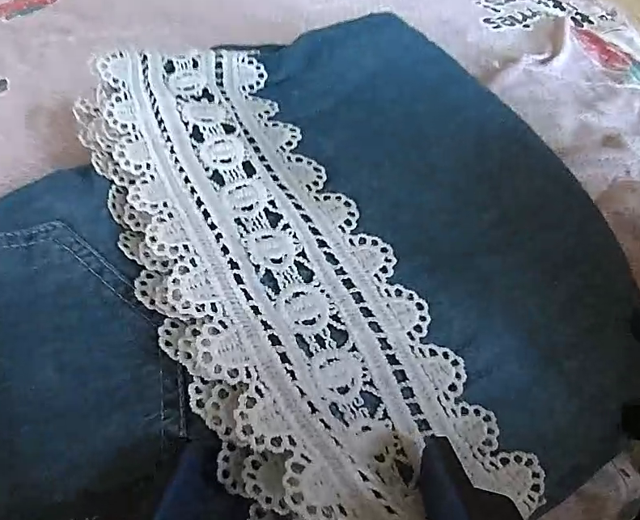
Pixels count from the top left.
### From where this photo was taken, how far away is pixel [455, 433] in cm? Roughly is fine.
~12 centimeters.

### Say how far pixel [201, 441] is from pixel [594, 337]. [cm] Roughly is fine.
~13 centimeters.

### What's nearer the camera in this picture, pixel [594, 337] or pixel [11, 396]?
Pixel [11, 396].

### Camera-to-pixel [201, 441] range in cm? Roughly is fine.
~11 centimeters.

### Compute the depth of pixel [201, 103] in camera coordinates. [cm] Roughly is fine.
~17 centimeters.

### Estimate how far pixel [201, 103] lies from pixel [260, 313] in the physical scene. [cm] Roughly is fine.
~9 centimeters.

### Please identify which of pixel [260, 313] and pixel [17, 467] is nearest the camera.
Pixel [17, 467].

